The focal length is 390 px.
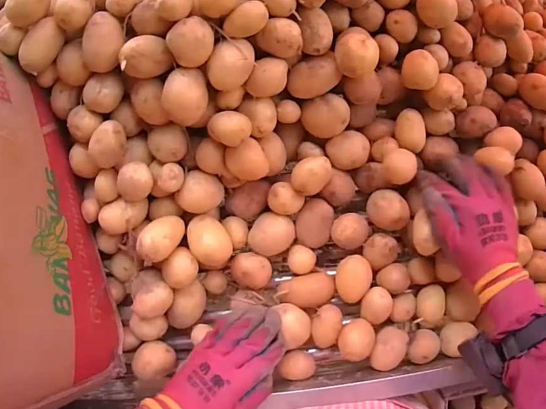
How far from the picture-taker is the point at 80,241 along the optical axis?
37.4 cm

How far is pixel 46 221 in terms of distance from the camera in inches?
12.16

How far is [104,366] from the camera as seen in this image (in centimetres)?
37.0

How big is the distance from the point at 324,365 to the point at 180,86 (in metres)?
0.363

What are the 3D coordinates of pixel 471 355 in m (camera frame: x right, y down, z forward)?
(0.203, 0.149, 0.340)

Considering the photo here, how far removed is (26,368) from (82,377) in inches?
3.14

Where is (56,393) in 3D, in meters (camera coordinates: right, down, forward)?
(-0.206, 0.162, 0.290)

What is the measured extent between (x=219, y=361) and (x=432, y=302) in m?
0.254

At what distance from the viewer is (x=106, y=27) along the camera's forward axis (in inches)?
12.94

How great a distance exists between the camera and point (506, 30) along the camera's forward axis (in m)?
0.387

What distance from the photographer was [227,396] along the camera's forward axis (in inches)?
13.96

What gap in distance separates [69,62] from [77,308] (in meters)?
0.247

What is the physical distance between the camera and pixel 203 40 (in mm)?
331

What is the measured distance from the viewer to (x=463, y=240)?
1.170ft

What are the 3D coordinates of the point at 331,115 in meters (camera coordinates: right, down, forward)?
(0.061, -0.098, 0.413)

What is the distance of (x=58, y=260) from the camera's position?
315 mm
